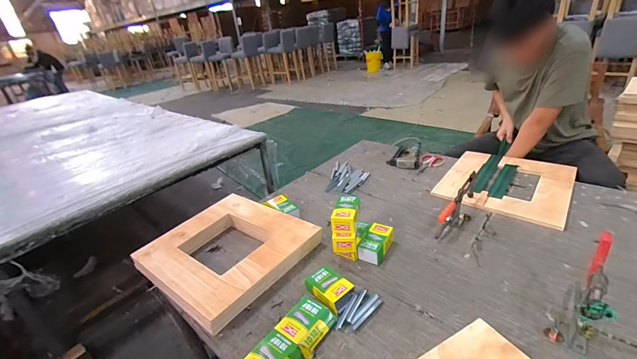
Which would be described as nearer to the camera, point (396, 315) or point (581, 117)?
point (396, 315)

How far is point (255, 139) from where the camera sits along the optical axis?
63.30 inches

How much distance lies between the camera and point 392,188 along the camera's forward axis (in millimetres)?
1229

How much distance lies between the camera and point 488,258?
84.4cm

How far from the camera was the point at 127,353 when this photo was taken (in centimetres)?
135.6

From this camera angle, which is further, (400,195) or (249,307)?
(400,195)

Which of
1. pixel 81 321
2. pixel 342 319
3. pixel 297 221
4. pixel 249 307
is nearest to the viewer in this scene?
pixel 342 319

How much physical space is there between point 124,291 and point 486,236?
1.57m

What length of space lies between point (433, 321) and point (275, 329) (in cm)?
36.0

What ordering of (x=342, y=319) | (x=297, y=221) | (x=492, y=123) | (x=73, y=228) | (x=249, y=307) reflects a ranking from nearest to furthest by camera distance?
(x=342, y=319)
(x=249, y=307)
(x=297, y=221)
(x=73, y=228)
(x=492, y=123)

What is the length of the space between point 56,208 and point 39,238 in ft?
0.60

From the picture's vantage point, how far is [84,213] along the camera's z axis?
1149 millimetres

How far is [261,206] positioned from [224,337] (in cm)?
46.1

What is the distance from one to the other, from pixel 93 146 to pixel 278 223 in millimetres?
1451

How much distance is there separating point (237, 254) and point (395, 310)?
53.2 centimetres

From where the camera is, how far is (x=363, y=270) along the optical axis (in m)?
0.86

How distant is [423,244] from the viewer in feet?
3.01

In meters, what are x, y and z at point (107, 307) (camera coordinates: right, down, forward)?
(-1.034, 0.626, 1.504)

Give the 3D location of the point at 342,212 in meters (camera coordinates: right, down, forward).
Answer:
(0.067, 0.091, 0.860)

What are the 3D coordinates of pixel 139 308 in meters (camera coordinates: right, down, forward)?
(-0.892, 0.645, 1.532)

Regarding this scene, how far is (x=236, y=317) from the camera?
771 mm

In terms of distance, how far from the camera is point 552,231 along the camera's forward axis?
0.91 metres

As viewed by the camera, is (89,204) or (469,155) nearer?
(89,204)
